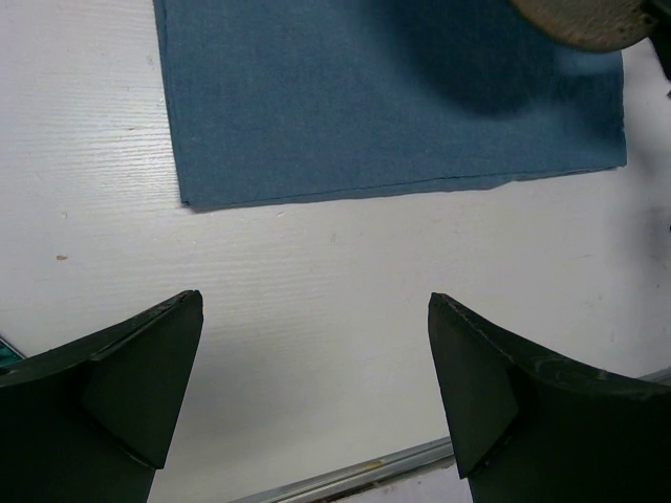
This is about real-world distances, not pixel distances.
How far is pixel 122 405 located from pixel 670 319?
0.627 metres

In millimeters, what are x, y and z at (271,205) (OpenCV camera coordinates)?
(-45, -40, 328)

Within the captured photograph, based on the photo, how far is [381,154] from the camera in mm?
353

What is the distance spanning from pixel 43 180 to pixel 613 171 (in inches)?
21.60

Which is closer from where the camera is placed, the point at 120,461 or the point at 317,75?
the point at 120,461

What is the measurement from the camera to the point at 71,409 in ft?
0.251

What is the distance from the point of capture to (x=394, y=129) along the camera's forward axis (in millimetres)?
357

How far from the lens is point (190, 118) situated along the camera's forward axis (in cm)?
30.2

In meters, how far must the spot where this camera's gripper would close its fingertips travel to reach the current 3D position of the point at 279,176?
0.196

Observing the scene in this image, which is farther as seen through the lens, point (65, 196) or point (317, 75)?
point (317, 75)

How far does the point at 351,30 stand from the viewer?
0.340 meters

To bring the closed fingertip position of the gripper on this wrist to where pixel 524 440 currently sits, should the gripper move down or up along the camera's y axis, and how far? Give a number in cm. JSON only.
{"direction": "down", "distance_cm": 1.7}

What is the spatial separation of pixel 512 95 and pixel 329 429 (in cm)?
35.6

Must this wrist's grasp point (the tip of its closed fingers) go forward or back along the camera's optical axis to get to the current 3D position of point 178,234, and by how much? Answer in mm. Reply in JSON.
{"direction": "forward", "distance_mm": 157}

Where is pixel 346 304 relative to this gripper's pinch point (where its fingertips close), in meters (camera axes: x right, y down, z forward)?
(0.022, 0.025, 0.206)

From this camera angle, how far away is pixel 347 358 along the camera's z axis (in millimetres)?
358

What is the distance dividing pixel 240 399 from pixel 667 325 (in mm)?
521

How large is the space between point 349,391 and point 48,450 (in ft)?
1.015

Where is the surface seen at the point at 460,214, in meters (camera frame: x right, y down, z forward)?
(0.127, -0.039, 0.391)

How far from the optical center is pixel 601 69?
0.439 m

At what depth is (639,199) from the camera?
18.73 inches

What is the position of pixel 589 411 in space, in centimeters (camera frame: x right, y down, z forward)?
(3.6, 2.1, 5.6)

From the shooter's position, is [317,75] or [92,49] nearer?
[92,49]

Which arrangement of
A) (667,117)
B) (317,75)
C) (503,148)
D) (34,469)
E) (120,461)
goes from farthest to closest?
1. (667,117)
2. (503,148)
3. (317,75)
4. (120,461)
5. (34,469)

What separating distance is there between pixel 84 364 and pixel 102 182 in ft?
0.799

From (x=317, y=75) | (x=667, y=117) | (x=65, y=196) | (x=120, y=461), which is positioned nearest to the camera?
(x=120, y=461)

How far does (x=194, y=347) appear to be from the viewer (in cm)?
14.5
